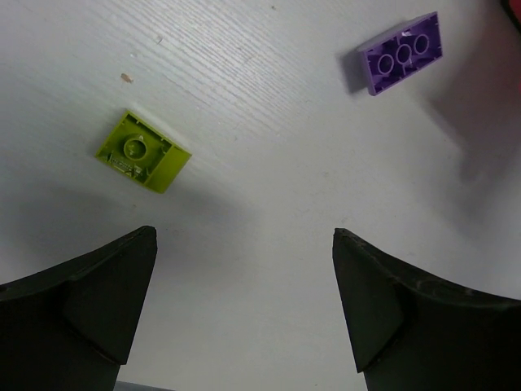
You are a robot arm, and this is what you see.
Someone behind the camera has a finger on the square lime brick @ (x=134, y=150). Should I tell them to slide it left or right to reach the purple lego @ (x=395, y=54)?
A) left
B) right
Answer: B
With x increasing toward the image's left edge, which of the square lime brick @ (x=134, y=150) or the purple lego @ (x=395, y=54) has the larger x?
A) the square lime brick
B) the purple lego
Answer: A
Once the picture is rotated 180 degrees, which would have the smaller top-origin y pixel value, the purple lego @ (x=395, y=54) or the square lime brick @ (x=134, y=150)?
A) the purple lego
B) the square lime brick
Answer: B
